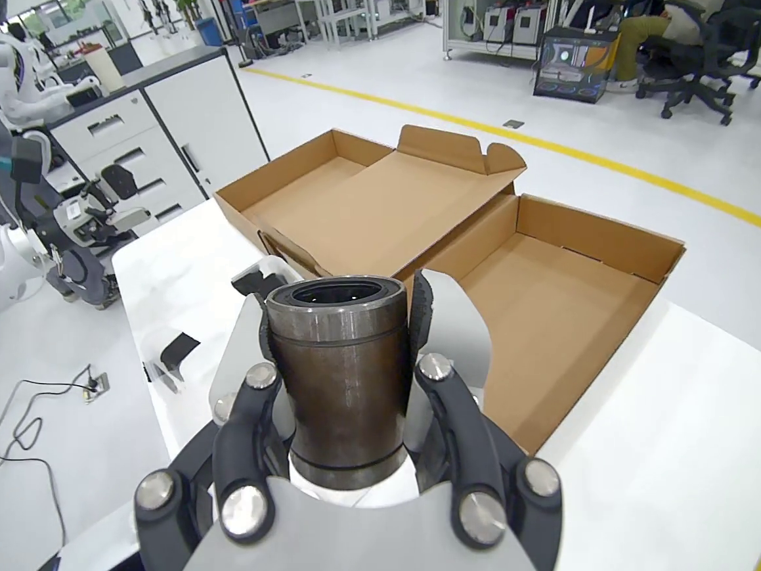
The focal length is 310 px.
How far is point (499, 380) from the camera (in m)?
0.359
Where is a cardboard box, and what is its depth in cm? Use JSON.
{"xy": [559, 282], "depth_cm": 42.3}
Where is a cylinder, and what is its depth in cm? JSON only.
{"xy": [340, 338], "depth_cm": 9.5}
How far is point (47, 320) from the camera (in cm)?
180.2
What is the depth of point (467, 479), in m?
0.063
